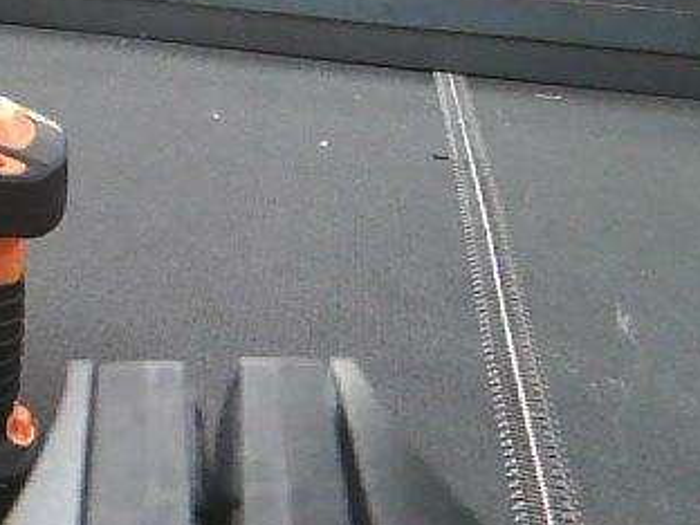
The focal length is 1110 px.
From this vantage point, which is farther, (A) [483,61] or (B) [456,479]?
(A) [483,61]

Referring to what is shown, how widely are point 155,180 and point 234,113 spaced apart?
15.0 centimetres

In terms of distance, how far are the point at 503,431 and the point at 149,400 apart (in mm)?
455

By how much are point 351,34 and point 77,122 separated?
301 millimetres

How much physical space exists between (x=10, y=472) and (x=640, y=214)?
49.9cm

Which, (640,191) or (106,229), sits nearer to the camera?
(106,229)

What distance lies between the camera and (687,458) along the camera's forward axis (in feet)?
1.804

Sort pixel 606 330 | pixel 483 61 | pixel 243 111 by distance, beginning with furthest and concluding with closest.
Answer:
pixel 483 61 > pixel 243 111 > pixel 606 330

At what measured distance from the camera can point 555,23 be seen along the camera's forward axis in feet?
3.284

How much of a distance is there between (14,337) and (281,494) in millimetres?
348

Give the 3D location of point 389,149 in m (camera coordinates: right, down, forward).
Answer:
(0.030, -0.085, 0.847)

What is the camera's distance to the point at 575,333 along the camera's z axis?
640 millimetres

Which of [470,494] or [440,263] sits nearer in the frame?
[470,494]

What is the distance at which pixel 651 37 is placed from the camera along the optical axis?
100.5cm

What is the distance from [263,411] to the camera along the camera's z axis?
107 millimetres

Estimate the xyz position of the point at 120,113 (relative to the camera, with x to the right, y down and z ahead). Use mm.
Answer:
(-177, -115, 847)

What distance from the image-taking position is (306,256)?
67.7 cm

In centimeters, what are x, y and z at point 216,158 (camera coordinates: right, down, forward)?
(-9.4, -7.4, 79.2)

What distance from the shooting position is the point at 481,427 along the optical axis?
21.64 inches

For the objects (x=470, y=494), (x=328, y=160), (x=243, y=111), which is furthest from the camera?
(x=243, y=111)

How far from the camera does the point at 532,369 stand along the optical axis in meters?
0.601

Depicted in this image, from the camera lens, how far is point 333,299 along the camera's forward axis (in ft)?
2.093

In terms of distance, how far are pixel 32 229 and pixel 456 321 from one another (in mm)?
307
